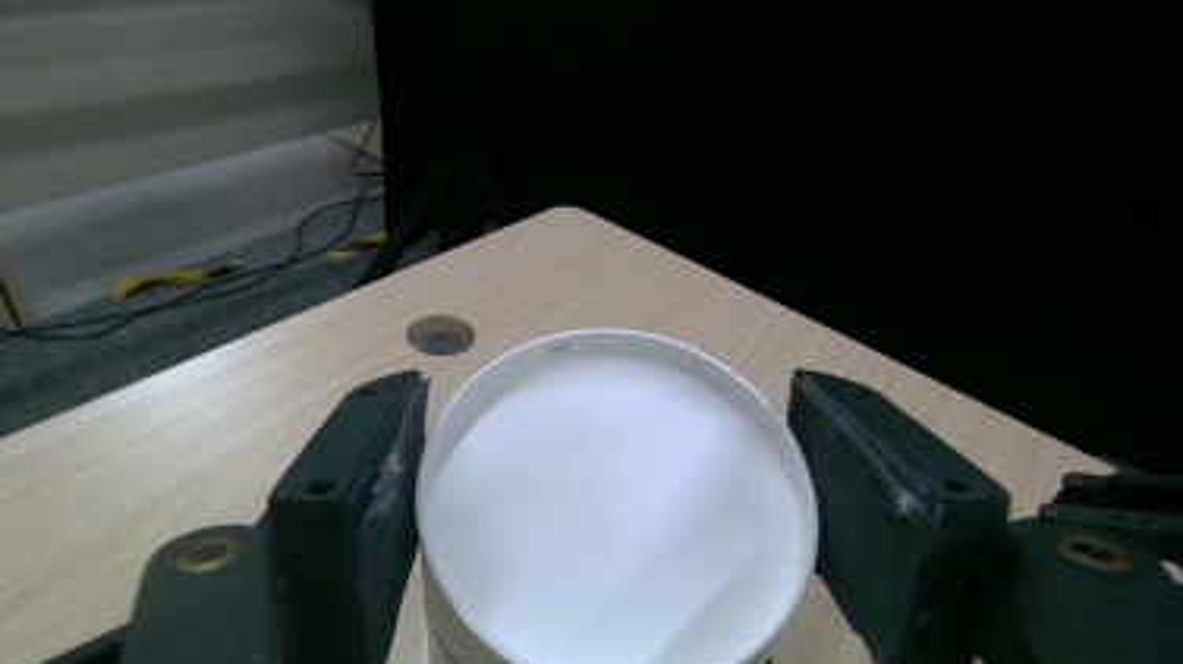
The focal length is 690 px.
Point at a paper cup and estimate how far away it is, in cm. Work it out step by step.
Position in the image: (618, 520)
Opposite edges: (422, 541), (815, 546)
Size in pixels = sqrt((815 - 422)^2 + (546 - 541)^2) = 393 px
Actual size ≈ 4.7 cm
Distance from the camera = focal length * actual size / size in pixels = 690 * 4.7 / 393 = 8.3 cm
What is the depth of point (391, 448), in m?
0.08
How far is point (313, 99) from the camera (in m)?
1.76
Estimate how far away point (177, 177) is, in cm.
173.9
